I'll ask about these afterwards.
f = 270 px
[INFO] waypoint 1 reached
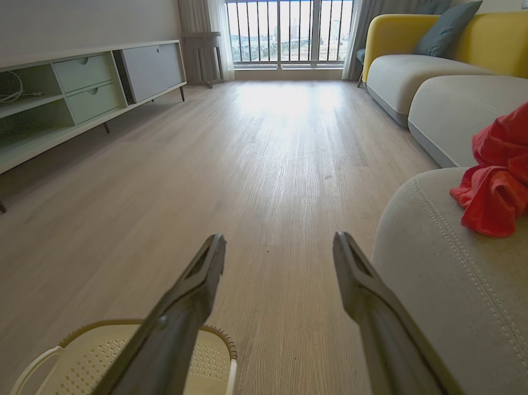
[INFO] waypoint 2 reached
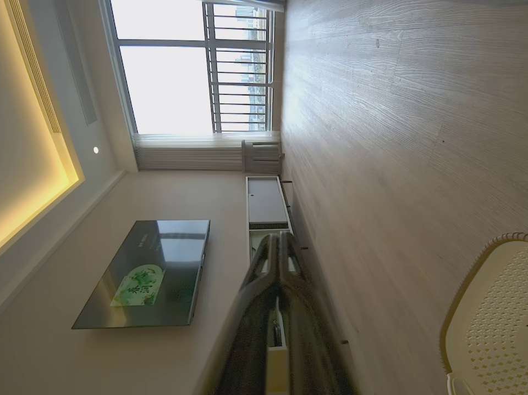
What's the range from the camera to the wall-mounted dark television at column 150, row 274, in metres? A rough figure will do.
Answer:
2.2
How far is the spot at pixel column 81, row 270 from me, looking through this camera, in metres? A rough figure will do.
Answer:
2.4
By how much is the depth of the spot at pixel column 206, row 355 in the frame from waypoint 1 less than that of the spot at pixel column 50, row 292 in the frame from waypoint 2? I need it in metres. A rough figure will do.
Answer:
1.8
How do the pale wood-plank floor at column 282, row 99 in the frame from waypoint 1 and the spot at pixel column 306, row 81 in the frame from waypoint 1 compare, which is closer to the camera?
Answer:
pale wood-plank floor at column 282, row 99 in the frame from waypoint 1
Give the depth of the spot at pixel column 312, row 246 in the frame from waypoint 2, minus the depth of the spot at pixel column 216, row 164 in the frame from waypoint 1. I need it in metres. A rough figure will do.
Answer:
0.8
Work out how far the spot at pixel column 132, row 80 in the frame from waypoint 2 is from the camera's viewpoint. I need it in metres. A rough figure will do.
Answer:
4.0
